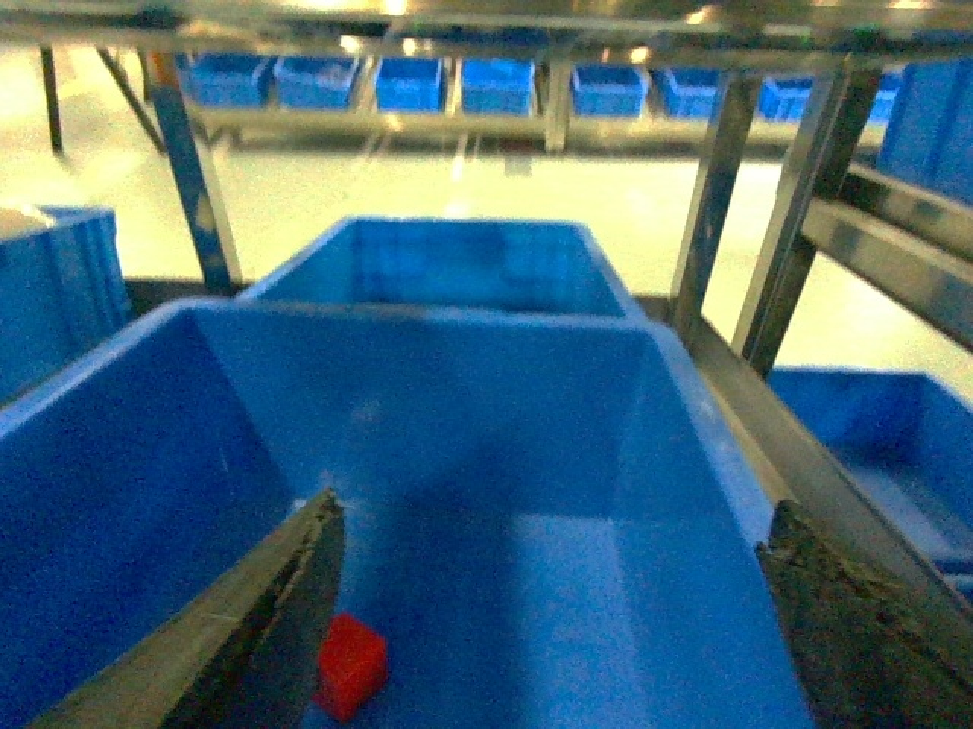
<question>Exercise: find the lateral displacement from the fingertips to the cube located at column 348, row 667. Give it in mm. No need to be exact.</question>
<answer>92 left</answer>
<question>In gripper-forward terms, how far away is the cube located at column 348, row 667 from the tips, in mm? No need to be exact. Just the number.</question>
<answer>124</answer>
